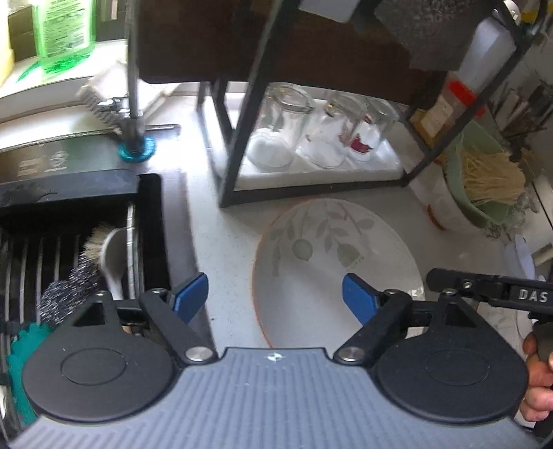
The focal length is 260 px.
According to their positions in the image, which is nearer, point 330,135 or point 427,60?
point 427,60

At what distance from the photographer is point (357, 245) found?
268 mm

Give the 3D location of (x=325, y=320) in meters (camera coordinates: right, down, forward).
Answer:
(0.044, 0.093, 0.224)

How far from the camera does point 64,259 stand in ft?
0.706

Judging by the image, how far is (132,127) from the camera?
223mm

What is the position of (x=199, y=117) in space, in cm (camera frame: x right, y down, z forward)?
(-9.8, -12.7, 30.5)

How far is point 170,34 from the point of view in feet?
0.527

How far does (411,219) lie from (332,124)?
0.176 metres

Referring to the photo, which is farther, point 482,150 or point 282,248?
point 482,150

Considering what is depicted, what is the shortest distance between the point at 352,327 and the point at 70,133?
382 millimetres

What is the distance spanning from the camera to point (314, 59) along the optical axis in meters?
0.212

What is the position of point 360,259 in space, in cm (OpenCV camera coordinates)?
(8.8, 4.3, 26.4)

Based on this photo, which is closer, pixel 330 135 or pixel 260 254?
pixel 260 254

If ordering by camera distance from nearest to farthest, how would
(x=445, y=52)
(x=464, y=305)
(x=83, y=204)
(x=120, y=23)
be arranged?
(x=464, y=305) < (x=445, y=52) < (x=83, y=204) < (x=120, y=23)

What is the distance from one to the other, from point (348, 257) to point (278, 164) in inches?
4.93

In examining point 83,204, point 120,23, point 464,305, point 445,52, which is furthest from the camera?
point 120,23

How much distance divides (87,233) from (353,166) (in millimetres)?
327

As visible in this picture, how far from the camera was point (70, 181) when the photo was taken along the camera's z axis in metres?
0.207

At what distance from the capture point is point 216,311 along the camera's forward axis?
201 mm

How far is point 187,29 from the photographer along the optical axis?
0.523ft

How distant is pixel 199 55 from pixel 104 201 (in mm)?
164

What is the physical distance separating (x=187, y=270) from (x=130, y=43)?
0.202m

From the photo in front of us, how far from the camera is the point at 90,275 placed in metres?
0.200
